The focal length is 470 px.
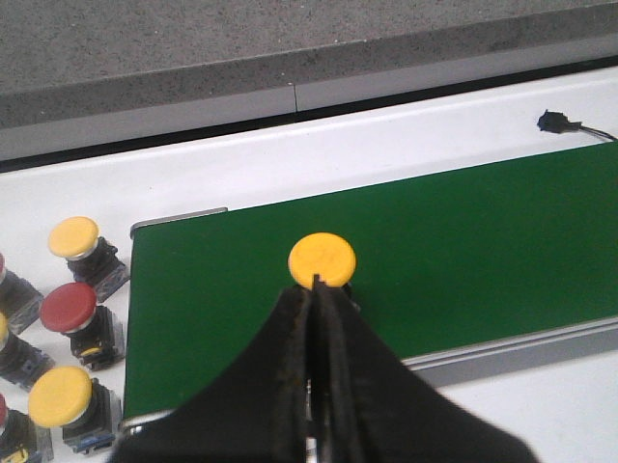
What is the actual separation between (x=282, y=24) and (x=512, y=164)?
0.895 ft

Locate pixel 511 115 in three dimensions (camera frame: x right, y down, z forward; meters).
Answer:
(0.226, -0.107, 0.535)

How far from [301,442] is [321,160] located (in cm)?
45.0

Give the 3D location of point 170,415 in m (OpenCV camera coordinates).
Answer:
(-0.018, 0.027, 0.063)

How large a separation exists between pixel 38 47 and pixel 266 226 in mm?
329

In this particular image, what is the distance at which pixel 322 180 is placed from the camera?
0.491m

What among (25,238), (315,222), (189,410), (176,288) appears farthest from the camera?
(25,238)

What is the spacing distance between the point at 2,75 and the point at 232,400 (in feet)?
1.699

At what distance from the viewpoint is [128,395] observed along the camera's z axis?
29.8 centimetres

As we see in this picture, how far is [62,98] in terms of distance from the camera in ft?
1.528

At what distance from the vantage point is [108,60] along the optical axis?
47.4 centimetres

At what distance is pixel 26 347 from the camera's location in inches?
14.09

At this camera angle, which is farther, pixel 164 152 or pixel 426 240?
pixel 164 152

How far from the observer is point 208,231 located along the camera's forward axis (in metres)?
0.373

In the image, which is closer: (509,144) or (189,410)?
(189,410)

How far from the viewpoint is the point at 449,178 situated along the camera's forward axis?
0.393m

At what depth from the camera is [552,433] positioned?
33.3cm

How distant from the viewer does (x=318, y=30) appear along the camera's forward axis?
0.492 metres

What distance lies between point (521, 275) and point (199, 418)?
31.9cm

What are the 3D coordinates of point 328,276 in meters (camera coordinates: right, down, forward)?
(0.011, 0.040, 0.285)

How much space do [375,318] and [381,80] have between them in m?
0.304

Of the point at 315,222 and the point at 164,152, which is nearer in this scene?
the point at 315,222

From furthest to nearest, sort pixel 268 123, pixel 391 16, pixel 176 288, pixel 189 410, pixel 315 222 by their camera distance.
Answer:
pixel 268 123, pixel 391 16, pixel 315 222, pixel 176 288, pixel 189 410
